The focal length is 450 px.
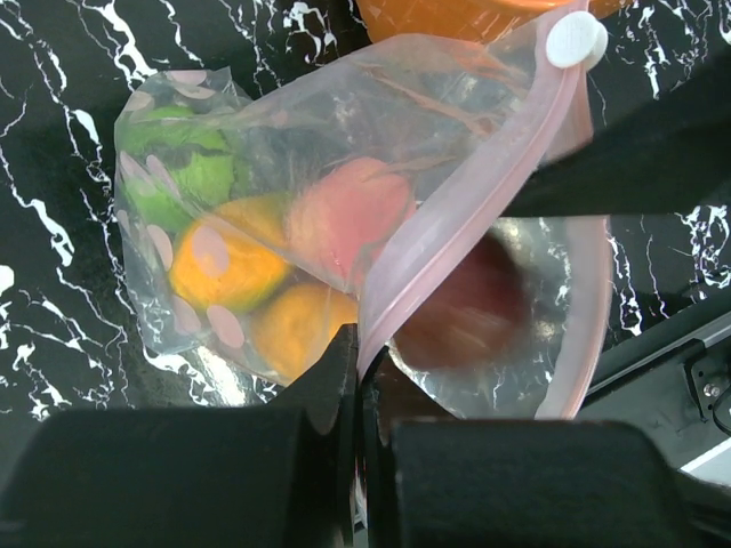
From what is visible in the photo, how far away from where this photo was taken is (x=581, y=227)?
0.175 meters

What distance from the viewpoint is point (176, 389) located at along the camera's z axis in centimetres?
35.8

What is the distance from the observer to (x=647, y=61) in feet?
1.366

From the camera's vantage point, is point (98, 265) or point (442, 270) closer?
point (442, 270)

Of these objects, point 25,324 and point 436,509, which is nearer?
point 436,509

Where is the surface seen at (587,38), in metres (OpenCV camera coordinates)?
(0.065, -0.070, 0.129)

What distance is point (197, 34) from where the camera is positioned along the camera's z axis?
334 millimetres

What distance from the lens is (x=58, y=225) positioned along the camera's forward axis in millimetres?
328

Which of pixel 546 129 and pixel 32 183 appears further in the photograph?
pixel 32 183

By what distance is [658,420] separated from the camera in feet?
1.505

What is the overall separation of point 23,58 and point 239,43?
0.492ft

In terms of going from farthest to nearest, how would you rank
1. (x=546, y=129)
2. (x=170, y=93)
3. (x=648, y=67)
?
(x=648, y=67)
(x=170, y=93)
(x=546, y=129)

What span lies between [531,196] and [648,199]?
35 millimetres

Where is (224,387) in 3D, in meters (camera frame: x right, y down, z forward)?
(-0.117, 0.090, 0.366)

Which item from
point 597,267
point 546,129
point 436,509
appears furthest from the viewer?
point 597,267

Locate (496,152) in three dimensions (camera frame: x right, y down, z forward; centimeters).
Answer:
(3.5, -3.4, 12.1)

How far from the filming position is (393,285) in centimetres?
9.7

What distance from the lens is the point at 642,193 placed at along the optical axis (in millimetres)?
134

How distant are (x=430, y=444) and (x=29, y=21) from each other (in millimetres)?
417

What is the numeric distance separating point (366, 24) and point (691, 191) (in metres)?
0.280

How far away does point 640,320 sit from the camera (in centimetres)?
44.5

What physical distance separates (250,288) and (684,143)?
0.686 feet

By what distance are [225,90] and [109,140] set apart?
0.310 ft
